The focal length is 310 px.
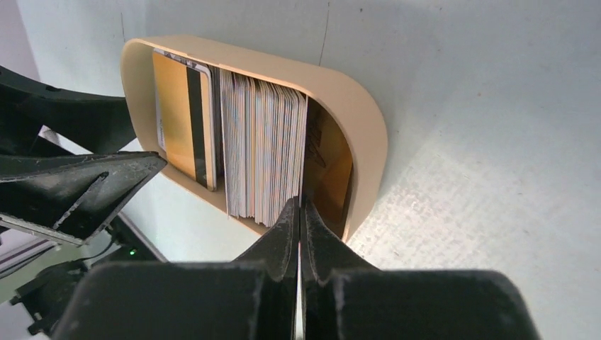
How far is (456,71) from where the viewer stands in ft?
0.422

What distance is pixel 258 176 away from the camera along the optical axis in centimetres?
16.9

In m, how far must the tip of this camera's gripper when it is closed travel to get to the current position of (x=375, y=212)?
0.058

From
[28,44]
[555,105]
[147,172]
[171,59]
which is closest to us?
[555,105]

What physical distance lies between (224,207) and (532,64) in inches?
7.02

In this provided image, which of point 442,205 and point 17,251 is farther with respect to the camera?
point 17,251

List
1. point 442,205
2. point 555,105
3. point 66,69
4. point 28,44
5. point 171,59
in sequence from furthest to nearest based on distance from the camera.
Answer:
point 28,44 → point 66,69 → point 171,59 → point 442,205 → point 555,105

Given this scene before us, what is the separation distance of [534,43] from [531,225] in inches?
3.06

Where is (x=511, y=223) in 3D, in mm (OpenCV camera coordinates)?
(97, 25, 141)

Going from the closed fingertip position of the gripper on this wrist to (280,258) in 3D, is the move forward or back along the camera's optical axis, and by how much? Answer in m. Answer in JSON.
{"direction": "back", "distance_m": 0.072}

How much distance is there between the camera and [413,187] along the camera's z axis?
163 mm

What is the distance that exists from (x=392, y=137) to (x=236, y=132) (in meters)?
0.084

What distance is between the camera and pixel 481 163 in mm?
138

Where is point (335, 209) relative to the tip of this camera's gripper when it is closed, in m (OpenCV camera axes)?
(0.019, 0.004, 0.012)

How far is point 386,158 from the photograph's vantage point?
16.6 centimetres

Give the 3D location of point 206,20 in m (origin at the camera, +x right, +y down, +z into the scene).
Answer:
(-0.065, -0.101, 0.204)

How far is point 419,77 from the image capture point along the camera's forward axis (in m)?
0.139

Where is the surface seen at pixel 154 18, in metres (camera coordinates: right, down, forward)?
(-0.116, -0.119, 0.236)

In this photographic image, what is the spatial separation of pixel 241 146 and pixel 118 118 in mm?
143

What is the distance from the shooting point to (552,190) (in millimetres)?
126

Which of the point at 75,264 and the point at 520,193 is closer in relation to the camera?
the point at 520,193

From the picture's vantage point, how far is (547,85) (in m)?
0.113

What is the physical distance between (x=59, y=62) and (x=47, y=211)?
29.8cm

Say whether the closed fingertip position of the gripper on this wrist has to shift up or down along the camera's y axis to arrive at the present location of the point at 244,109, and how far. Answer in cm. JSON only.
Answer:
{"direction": "up", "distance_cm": 4.8}

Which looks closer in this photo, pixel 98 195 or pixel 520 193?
pixel 520 193

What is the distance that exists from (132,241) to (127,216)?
0.136 ft

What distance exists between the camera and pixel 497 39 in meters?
0.116
